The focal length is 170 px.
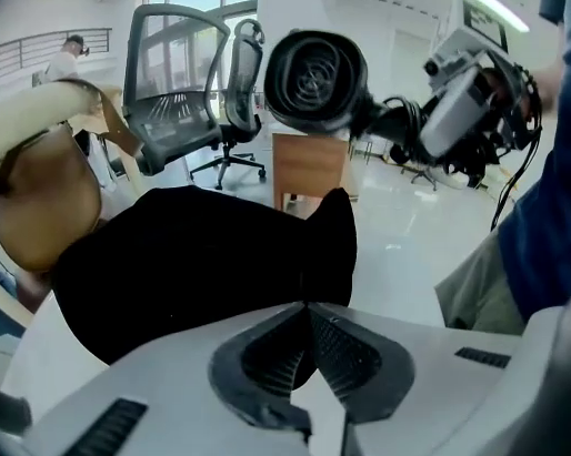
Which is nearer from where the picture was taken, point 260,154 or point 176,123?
point 176,123

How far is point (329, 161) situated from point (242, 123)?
2.209ft

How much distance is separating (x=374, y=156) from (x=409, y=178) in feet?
2.656

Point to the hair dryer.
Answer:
(313, 81)

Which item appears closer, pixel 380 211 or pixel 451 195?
pixel 380 211

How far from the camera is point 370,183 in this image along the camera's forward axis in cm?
198.3

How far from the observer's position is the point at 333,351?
76 mm

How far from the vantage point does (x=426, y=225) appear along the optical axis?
1.391 meters

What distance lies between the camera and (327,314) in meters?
0.089

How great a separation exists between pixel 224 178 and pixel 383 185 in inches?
75.65

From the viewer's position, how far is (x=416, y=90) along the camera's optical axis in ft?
6.290

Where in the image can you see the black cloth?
[208, 264]

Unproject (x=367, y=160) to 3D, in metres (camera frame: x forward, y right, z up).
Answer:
(2.656, 1.443, 1.223)

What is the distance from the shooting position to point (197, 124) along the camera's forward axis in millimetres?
704

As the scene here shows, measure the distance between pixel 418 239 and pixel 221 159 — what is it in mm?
1883

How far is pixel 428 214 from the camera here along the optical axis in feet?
5.016

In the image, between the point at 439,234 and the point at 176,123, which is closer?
the point at 176,123

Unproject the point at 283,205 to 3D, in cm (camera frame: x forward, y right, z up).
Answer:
(113.6, -1.3, 15.1)

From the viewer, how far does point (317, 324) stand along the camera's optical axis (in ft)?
0.301
